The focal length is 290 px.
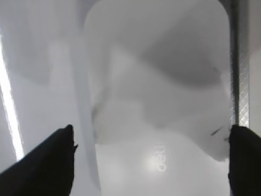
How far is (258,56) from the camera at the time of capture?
0.15 m

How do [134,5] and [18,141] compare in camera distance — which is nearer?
[134,5]

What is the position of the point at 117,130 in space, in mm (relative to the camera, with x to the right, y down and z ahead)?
(-6, 15, 137)

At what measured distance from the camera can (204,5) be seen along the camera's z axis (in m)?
0.12

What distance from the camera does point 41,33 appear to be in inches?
6.33

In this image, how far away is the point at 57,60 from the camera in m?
0.17

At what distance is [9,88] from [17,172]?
0.10 m

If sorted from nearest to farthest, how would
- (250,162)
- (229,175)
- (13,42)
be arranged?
(250,162), (229,175), (13,42)

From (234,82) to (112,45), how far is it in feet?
0.23

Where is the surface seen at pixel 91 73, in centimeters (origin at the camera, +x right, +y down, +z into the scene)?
(-1.8, -1.1, 13.4)

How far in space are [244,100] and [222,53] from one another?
49 mm

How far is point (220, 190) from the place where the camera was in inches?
5.48

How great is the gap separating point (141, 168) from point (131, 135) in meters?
0.02

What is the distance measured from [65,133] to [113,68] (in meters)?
0.04

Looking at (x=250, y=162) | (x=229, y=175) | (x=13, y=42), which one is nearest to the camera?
(x=250, y=162)

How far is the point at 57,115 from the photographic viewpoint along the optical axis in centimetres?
17.6

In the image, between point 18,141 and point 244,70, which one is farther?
point 18,141

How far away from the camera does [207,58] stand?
0.12 metres

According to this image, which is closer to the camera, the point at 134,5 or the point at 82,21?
the point at 134,5

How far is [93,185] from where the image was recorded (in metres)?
0.19

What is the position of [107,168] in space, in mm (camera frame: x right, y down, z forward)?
(-11, 34, 144)

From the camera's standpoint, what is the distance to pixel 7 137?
186 mm
